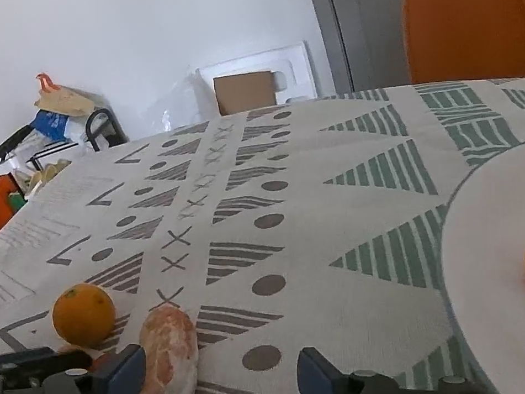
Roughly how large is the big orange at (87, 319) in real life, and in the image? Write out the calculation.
Actual span ≈ 3.6 cm
Edge pixels: (65, 291), (103, 339)
Span in pixels = √((103 − 65)² + (339 − 291)²) = 61 px
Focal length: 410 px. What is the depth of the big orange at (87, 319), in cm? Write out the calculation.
Distance = focal length × actual span / span in pixels = 410 × 3.6 / 61 = 24.2 cm
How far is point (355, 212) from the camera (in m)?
0.241
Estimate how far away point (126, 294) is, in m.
0.262
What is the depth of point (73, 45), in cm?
161.0
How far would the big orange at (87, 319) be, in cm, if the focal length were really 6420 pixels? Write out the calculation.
Distance = focal length × actual span / span in pixels = 6420 × 3.6 / 61 = 378.9 cm
